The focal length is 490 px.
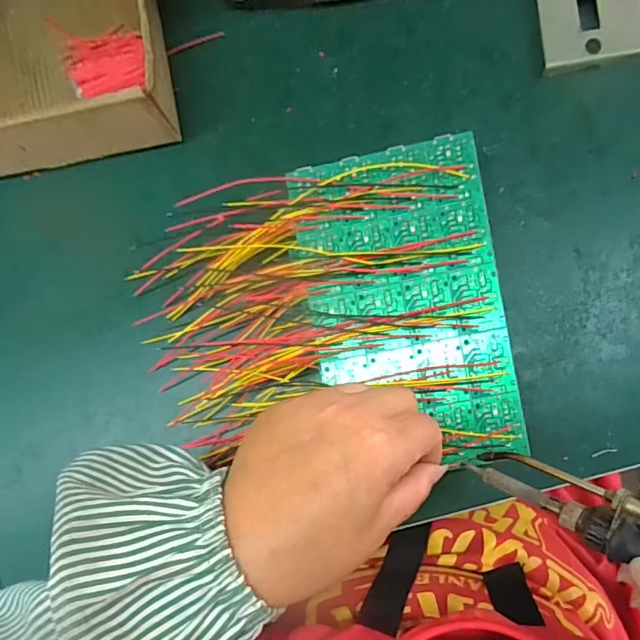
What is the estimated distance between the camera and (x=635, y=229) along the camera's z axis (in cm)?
29.7

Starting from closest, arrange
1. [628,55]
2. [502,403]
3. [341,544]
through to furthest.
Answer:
[341,544] → [502,403] → [628,55]

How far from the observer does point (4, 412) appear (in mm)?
348

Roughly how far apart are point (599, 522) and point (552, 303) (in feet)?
0.50

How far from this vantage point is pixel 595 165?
306 millimetres

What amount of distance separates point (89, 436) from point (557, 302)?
1.015 ft

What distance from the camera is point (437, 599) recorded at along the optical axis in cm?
25.5

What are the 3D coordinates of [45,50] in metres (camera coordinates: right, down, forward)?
(-0.167, -0.161, 0.381)

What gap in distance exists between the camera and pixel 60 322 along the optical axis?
13.88 inches

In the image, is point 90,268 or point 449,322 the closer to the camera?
point 449,322

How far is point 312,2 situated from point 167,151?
0.13 metres

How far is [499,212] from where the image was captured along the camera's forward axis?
312 millimetres

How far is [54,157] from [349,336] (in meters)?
0.22

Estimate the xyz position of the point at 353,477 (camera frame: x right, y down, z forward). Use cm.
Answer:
(1.4, 6.1, 18.0)

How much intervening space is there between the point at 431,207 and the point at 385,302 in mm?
56

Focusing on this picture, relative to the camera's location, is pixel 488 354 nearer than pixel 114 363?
Yes

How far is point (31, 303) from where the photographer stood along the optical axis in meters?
0.36

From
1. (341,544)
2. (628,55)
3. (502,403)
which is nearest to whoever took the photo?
(341,544)

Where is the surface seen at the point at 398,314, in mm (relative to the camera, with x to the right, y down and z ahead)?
(45, 0, 268)

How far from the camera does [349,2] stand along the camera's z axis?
1.148ft

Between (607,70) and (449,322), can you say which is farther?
(607,70)

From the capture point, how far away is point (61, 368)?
348mm

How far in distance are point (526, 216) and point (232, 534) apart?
9.91 inches
